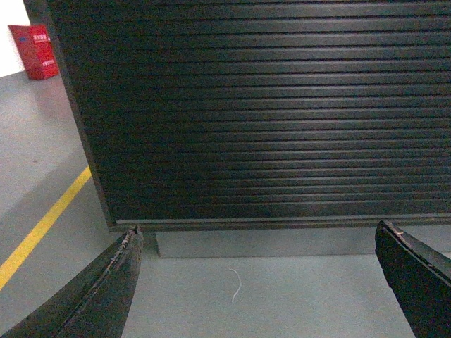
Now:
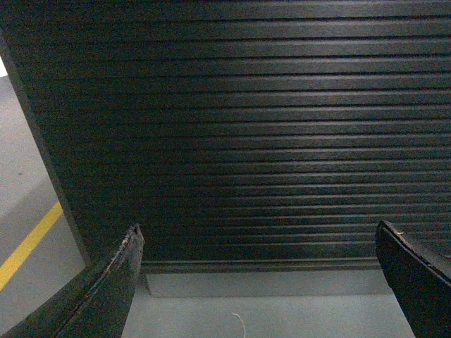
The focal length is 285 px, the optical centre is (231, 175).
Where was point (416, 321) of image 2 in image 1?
on the gripper
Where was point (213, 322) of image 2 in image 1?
[217, 275]
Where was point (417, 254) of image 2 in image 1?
on the gripper
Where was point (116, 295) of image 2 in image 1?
on the gripper
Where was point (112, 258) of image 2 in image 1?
on the gripper
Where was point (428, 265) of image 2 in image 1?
on the gripper
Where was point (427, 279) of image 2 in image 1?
on the gripper
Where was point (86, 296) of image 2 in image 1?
on the gripper
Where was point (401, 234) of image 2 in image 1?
on the gripper
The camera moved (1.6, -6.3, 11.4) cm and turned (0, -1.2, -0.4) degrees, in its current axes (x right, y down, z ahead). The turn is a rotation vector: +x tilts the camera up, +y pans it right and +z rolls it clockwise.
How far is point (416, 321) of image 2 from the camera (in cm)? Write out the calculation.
In image 1: it moves with the camera, so can't triangulate
Estimated depth ≈ 8.0 cm
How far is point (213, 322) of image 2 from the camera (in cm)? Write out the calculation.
In image 1: (217, 275)
Lens distortion: small
With the camera's turn undone = (217, 275) rotated by (0, 1.2, 0.4) degrees = (222, 275)
Parallax in y = 275 - 322 = -47 px
Pixels from centre = 275 - 175 = 100 px
Depth = (focal length · move down - pixels from centre · move ahead) / parallax = (285 · (-6.3) - 100 · 11.4) / (-47) = (-1795.5 - 1140) / (-47) = -2935.5 / (-47) = 62.5 cm
